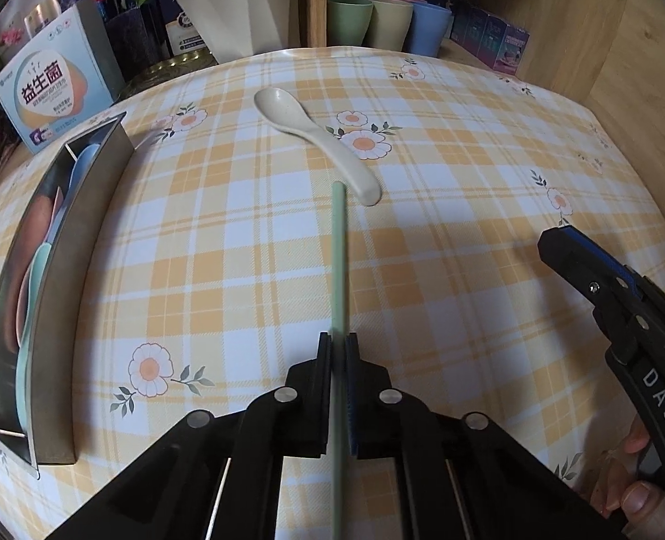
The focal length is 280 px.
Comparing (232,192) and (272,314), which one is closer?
(272,314)

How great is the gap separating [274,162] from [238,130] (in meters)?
0.06

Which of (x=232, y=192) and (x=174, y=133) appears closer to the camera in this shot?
(x=232, y=192)

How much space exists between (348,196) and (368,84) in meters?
0.17

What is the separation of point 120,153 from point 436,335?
28.5 centimetres

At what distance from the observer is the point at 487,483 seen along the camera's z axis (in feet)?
0.14

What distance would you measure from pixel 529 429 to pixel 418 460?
0.372ft

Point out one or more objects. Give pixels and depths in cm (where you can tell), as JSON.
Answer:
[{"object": "cream spoon", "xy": [313, 136], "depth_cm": 18.9}, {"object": "wooden wall", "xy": [637, 78]}, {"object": "thin pale green chopstick", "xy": [340, 257], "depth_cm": 15.3}, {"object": "steel tray", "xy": [86, 257]}, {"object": "light blue box", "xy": [54, 97]}]

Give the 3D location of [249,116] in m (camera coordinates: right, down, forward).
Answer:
(-0.076, -0.140, 0.222)

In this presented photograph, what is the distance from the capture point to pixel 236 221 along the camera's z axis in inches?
6.53

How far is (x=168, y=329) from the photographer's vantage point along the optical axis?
0.439ft

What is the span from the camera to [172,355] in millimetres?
127

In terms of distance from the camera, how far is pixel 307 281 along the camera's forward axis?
14.8cm

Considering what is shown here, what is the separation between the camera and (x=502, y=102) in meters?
0.27

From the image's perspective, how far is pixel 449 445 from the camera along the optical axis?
0.06 meters

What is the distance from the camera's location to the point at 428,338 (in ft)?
0.44

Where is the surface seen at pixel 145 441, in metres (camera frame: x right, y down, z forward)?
(-0.099, 0.090, 0.104)

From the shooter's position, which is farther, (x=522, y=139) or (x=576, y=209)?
(x=522, y=139)
